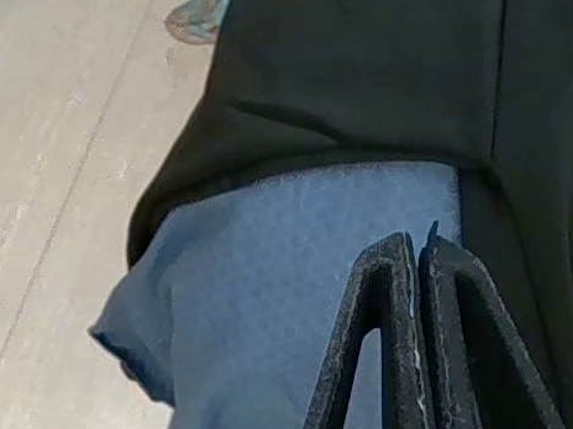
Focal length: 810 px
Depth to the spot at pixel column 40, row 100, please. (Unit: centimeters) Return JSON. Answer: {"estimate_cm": 112.4}
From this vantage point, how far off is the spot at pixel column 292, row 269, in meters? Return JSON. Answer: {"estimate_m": 0.354}
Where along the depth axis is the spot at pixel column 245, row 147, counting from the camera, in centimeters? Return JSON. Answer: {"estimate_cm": 35.8}
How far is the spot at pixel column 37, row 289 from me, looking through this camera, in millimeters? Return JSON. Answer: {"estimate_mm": 978}
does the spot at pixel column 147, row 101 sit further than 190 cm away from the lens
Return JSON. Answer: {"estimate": false}
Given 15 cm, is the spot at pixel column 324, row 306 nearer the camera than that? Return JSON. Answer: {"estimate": false}
